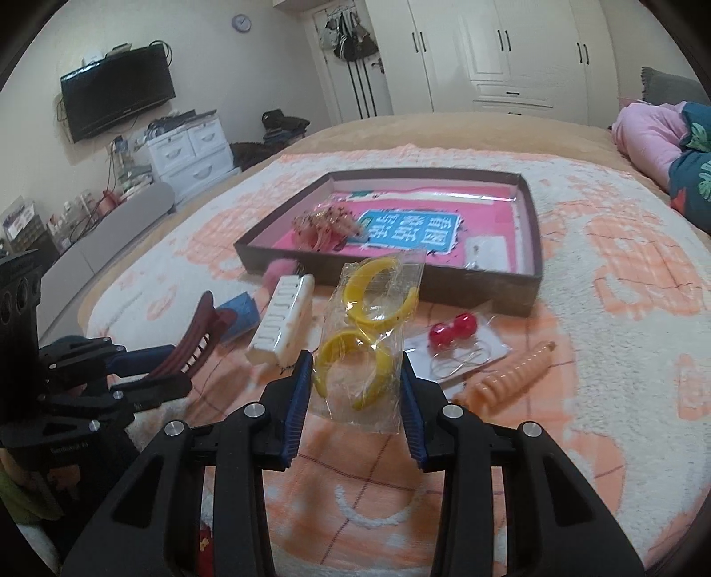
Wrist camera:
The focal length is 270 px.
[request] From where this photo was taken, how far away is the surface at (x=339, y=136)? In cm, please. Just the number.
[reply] 100.3
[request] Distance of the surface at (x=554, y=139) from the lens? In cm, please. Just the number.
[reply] 61.6
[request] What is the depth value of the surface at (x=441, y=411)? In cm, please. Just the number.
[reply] 7.5
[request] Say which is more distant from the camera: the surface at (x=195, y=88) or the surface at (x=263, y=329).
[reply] surface at (x=195, y=88)
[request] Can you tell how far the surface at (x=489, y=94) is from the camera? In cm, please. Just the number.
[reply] 175.4
